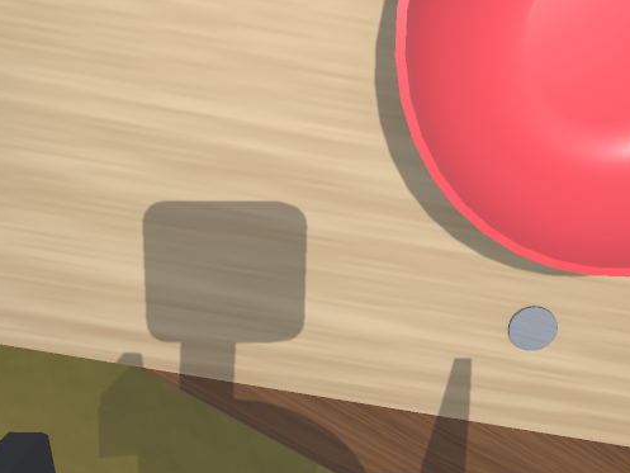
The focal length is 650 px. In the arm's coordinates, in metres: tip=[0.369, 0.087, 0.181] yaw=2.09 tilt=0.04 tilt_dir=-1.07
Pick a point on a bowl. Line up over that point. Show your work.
Bowl: at (591, 113)
Spot straight below the gripper: (374, 220)
Gap right in the picture: about 0.077 m
Gap up in the picture: about 0.044 m
Picture right, in the arm's axes = (cos(yaw), sin(yaw)) = (cos(2.09), sin(2.09)) = (-0.496, 0.868)
Picture up, in the arm's axes = (-sin(yaw), cos(yaw)) = (-0.868, -0.496)
Move = gap right * picture right + gap up * picture up = 0.077 * (-0.496, 0.868) + 0.044 * (-0.868, -0.496) = (-0.076, 0.045) m
Target = tip + move = (0.369, 0.087) + (-0.076, 0.045) = (0.293, 0.132) m
Distance to move = sqrt((-0.076)^2 + 0.045^2) = 0.088 m
Lined up before the move (within 0.02 m)? 0.088 >= 0.02, so no
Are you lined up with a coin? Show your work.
Coin: at (533, 327)
Spot straight below the gripper: (374, 220)
Gap right in the picture: about 0.065 m
Gap up in the picture: about -0.043 m
Picture right, in the arm's axes = (cos(yaw), sin(yaw)) = (cos(2.09), sin(2.09)) = (-0.496, 0.868)
Picture up, in the arm's axes = (-sin(yaw), cos(yaw)) = (-0.868, -0.496)
Move = gap right * picture right + gap up * picture up = 0.065 * (-0.496, 0.868) + (-0.043) * (-0.868, -0.496) = (0.005, 0.078) m
Target = tip + move = (0.369, 0.087) + (0.005, 0.078) = (0.374, 0.165) m
Distance to move = sqrt(0.005^2 + 0.078^2) = 0.078 m
Lined up (within 0.02 m)? 0.078 >= 0.02, so no
